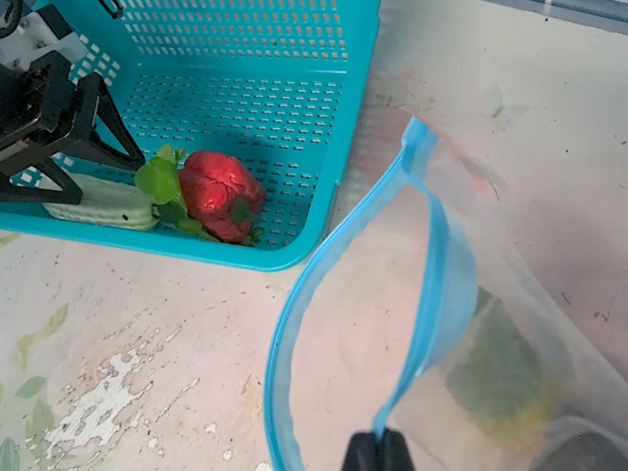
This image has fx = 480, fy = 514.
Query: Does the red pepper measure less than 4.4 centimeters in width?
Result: No.
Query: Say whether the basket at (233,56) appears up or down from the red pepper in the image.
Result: Up.
